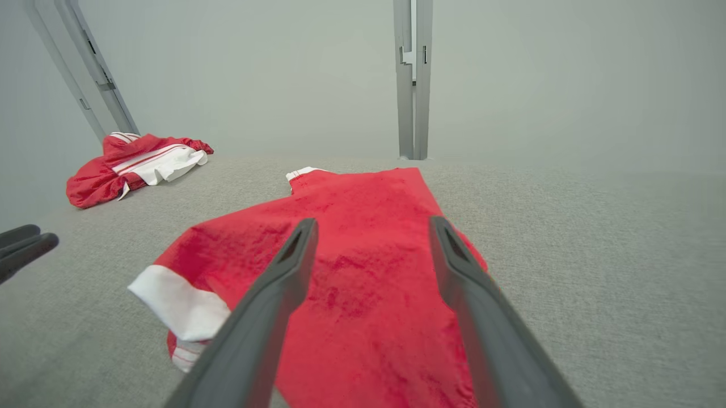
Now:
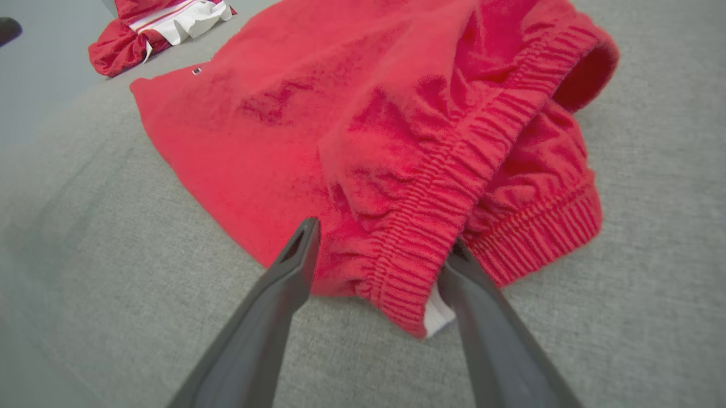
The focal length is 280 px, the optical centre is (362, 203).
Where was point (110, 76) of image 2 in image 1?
[82, 208]
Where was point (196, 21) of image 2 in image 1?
[175, 170]
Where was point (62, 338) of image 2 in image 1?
out of view
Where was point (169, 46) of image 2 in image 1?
[144, 186]
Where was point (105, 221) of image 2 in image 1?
[63, 380]
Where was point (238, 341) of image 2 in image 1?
on the gripper
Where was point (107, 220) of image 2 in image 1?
[65, 378]
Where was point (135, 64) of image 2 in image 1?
[109, 200]
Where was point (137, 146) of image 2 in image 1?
[103, 300]
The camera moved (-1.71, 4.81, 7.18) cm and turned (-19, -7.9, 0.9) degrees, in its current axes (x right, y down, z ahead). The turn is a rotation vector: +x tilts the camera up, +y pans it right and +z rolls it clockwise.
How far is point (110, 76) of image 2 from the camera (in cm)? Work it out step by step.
Same point in image 1: (82, 208)
Lens distortion: too large to triangulate
Estimated depth: about 37.2 cm
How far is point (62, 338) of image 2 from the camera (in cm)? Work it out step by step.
Same point in image 1: out of view, so can't triangulate
Estimated depth: about 14.4 cm
